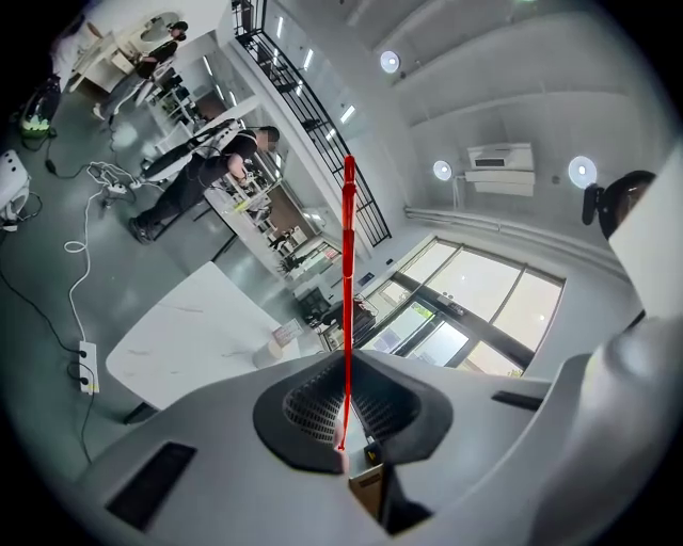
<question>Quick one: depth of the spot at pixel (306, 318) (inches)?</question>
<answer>156.0 in.</answer>
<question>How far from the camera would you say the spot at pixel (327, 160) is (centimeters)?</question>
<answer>397.5 cm.</answer>
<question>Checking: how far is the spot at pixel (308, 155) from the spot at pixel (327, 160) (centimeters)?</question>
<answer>72.1 cm.</answer>
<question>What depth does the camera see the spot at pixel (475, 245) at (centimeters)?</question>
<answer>353.0 cm.</answer>
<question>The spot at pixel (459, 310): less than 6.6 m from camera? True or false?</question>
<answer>True.</answer>
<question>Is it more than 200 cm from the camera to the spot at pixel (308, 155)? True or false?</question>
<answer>True.</answer>
